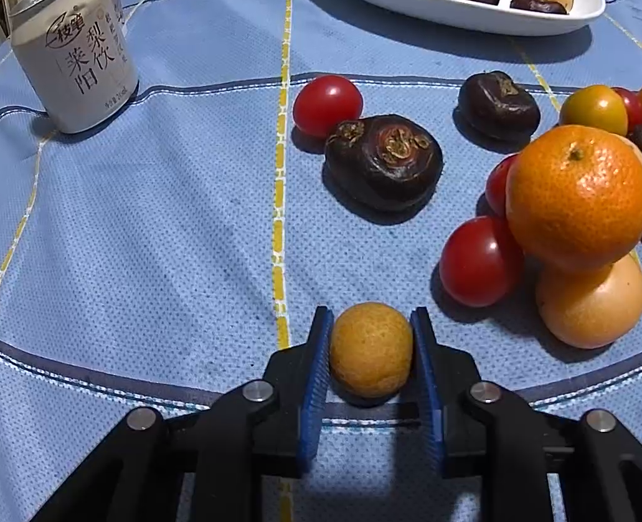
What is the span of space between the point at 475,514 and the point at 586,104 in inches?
7.16

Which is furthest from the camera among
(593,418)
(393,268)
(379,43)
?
(379,43)

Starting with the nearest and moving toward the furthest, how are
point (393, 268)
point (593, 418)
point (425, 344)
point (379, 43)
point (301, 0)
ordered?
point (593, 418), point (425, 344), point (393, 268), point (379, 43), point (301, 0)

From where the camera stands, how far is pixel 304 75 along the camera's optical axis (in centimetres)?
19.6

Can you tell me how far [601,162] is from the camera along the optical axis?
0.263ft

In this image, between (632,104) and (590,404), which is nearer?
(590,404)

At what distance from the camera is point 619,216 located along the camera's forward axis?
7.8cm

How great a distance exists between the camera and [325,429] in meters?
0.117

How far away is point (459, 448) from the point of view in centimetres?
6.5

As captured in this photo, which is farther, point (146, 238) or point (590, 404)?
point (146, 238)

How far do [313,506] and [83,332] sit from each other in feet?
0.362

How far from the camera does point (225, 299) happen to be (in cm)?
14.1

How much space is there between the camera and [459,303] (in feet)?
0.407

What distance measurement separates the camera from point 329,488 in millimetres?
107

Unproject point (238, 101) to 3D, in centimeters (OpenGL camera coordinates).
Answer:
(-4.7, 8.5, -19.2)

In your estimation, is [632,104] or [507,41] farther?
[507,41]

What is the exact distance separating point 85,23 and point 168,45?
0.305ft

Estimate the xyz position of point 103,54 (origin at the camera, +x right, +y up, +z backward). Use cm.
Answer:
(-12.6, 10.9, -16.5)

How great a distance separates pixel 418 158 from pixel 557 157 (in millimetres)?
60

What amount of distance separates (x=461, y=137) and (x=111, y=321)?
0.178 metres

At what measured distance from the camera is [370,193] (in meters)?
0.141

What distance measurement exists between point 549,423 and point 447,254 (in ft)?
0.224

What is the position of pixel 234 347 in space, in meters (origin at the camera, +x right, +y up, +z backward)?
(-0.031, -0.031, -0.132)
